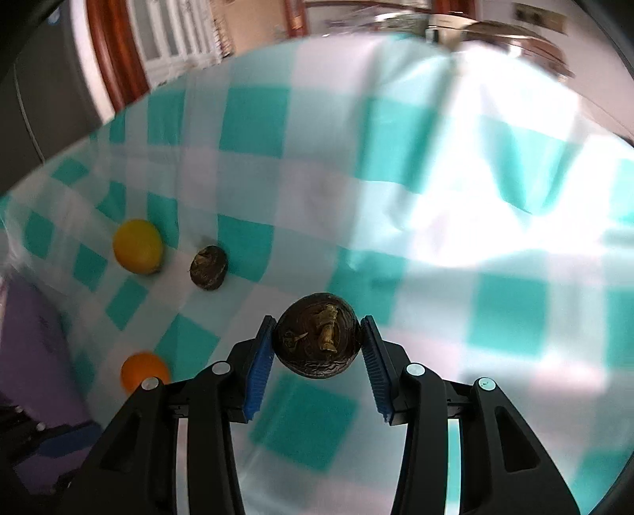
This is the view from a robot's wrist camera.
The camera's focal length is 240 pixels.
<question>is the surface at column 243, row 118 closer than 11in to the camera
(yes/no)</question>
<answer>yes</answer>
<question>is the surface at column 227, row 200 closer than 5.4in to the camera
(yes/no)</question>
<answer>no</answer>
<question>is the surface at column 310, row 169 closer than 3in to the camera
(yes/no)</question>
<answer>no</answer>
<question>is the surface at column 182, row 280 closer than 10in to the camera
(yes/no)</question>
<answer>yes</answer>
